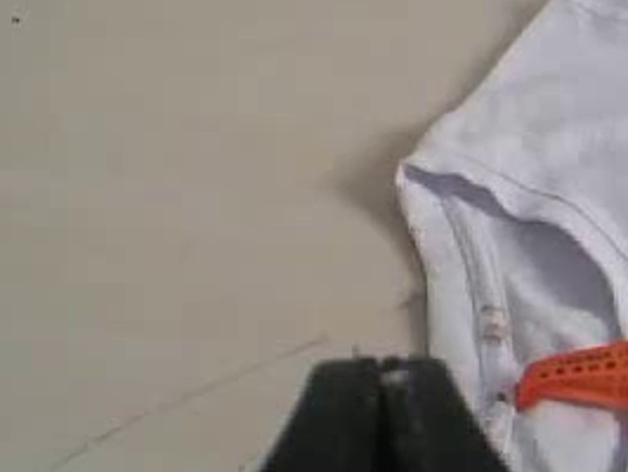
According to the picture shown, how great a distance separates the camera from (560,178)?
17.12 inches

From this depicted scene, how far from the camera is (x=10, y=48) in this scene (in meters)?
0.499

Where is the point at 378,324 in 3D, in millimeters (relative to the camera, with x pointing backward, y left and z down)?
(-375, -21, 28)

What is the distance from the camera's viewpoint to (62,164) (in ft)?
1.434

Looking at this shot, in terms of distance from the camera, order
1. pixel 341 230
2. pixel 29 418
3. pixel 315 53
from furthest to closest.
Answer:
1. pixel 315 53
2. pixel 341 230
3. pixel 29 418

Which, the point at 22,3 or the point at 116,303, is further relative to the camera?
the point at 22,3

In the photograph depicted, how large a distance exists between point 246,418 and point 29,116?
0.179 m

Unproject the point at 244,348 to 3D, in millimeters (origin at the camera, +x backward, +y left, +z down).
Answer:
(-367, 22, 35)

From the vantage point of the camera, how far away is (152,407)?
1.145 feet

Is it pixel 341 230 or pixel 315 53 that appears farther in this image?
pixel 315 53

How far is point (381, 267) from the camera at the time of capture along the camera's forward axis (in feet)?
1.295

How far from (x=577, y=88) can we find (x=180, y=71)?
16.7cm

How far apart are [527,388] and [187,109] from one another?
0.193 meters

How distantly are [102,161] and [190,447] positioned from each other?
0.141 metres

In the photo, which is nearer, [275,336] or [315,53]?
[275,336]

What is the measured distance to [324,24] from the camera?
51.8cm

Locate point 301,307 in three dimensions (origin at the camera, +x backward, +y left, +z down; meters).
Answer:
(-0.380, 0.004, 0.023)

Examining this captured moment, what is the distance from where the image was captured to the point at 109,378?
0.357 m

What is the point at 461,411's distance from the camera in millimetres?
104

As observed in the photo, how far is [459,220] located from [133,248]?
4.51 inches

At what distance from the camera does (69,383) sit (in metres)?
0.356

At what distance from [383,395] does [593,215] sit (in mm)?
326

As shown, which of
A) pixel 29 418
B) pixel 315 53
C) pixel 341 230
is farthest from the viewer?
pixel 315 53
